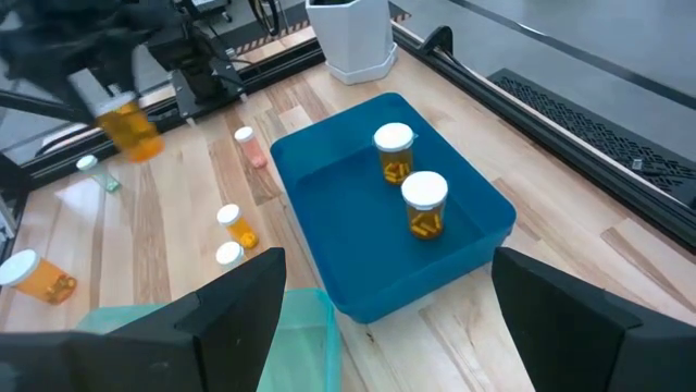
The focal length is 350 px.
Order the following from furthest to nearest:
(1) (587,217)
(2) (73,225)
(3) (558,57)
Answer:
(3) (558,57) → (2) (73,225) → (1) (587,217)

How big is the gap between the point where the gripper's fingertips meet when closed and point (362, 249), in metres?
0.30

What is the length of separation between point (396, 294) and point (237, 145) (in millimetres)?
413

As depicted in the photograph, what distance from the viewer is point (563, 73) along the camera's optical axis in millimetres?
2174

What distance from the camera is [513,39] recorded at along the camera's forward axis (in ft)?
8.32

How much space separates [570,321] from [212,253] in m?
0.45

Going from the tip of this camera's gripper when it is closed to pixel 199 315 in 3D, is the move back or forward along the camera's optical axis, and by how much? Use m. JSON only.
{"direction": "back", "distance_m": 0.043}

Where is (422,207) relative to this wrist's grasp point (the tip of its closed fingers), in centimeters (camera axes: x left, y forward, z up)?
(-5.8, 23.9, 1.2)

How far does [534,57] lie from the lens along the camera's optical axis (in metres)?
2.35

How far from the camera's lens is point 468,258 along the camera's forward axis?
324 mm

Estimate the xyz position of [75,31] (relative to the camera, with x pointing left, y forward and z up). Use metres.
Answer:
(0.253, 0.319, 0.155)

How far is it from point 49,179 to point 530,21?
120.80 inches

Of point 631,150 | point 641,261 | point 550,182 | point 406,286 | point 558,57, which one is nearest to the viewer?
point 406,286

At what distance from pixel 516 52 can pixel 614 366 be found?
2.80 metres

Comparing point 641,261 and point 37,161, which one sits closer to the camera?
point 641,261

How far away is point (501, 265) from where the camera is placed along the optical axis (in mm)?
99

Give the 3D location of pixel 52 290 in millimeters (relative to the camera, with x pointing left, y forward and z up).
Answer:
(382, 446, -113)

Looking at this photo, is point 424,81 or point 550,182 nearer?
point 550,182

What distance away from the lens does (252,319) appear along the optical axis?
0.270ft

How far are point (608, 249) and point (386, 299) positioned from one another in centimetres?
23.0

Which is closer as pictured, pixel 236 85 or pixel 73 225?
pixel 73 225

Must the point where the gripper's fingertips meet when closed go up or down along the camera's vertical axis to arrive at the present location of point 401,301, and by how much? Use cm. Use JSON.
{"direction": "down", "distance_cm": 7.6}

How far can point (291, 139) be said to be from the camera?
1.540 feet

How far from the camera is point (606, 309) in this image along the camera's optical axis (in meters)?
0.07

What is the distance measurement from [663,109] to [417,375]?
2253mm

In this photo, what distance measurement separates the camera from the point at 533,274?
8.4 cm

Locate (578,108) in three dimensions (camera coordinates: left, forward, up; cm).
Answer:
(-52.6, 81.9, 21.7)
